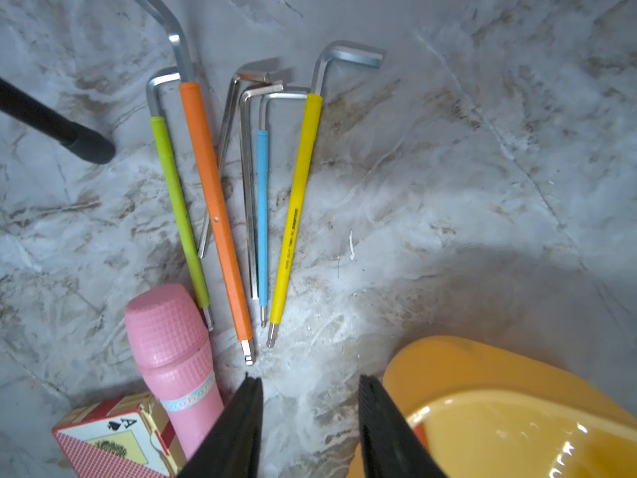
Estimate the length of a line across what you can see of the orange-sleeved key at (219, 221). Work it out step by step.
Actual size: about 17.6 cm
Edge pixels: (188, 82), (252, 363)
Size in the image = sqrt((252 - 188)^2 + (363 - 82)^2) = 288 px
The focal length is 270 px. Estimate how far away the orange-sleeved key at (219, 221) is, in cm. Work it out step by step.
Depth = focal length * actual size / size in the image = 270 * 17.6 / 288 = 16.5 cm
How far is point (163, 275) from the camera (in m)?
0.20
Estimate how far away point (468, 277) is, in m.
0.17
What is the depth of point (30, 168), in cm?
19.1
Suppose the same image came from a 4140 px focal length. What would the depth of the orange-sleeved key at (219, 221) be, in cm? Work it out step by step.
Depth = focal length * actual size / size in the image = 4140 * 17.6 / 288 = 253.0 cm
